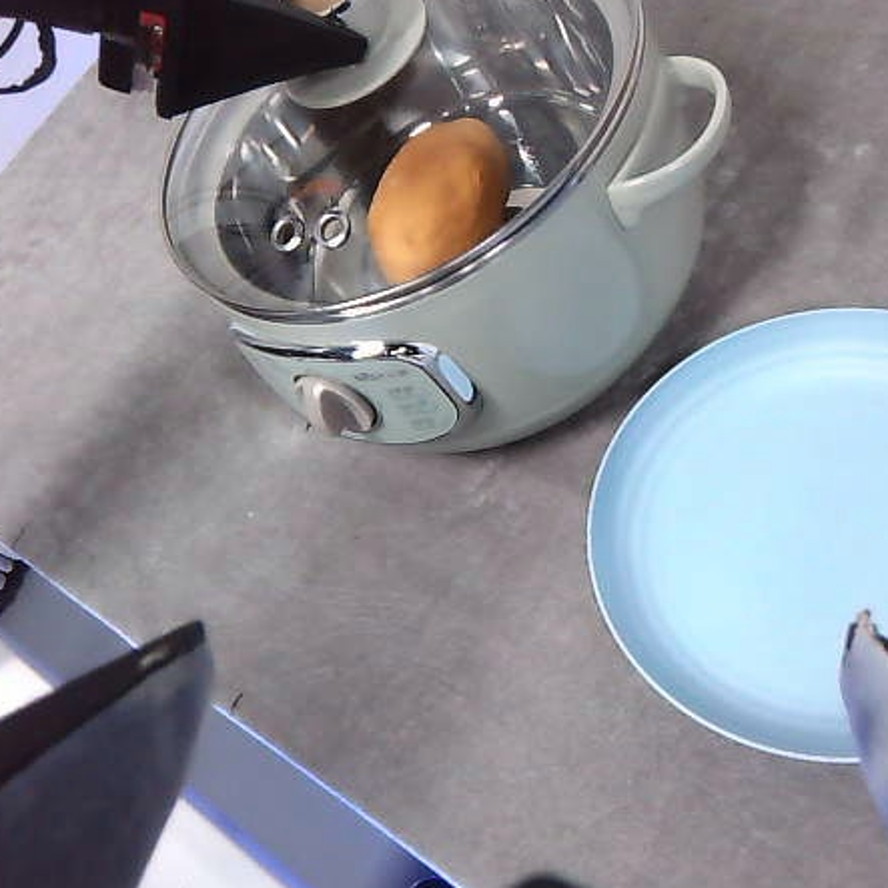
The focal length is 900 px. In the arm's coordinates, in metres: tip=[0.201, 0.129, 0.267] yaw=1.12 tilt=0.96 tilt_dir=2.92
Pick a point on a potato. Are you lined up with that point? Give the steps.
Potato: pixel (439, 197)
Going straight down, the gripper lands at: (739, 886)
Error right in the image ≈ -0.093 m
Error up in the image ≈ 0.285 m
Image right, in the arm's axes = (cos(yaw), sin(yaw)) = (cos(1.12), sin(1.12)) = (0.436, 0.900)
Image up, in the arm's axes = (-sin(yaw), cos(yaw)) = (-0.900, 0.436)
Move = error right × image right + error up × image up = -0.093 × (0.436, 0.900) + 0.285 × (-0.900, 0.436) = (-0.297, 0.041) m
New position = tip + move = (0.201, 0.129) + (-0.297, 0.041) = (-0.096, 0.170) m
Distance to move = √((-0.297)² + 0.041²) = 0.300 m
Lined up (within 0.02 m)? 0.300 ≥ 0.02, so no
